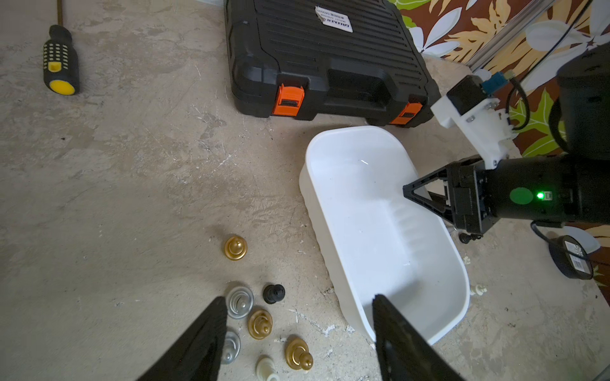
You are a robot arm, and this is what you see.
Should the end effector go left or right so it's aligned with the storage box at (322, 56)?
right
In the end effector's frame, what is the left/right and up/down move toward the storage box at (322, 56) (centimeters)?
right 2.9 centimeters / up 10.7 centimeters
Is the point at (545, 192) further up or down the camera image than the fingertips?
up
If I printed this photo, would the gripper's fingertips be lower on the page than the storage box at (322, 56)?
yes
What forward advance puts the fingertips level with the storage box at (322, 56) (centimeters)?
29.6 centimeters
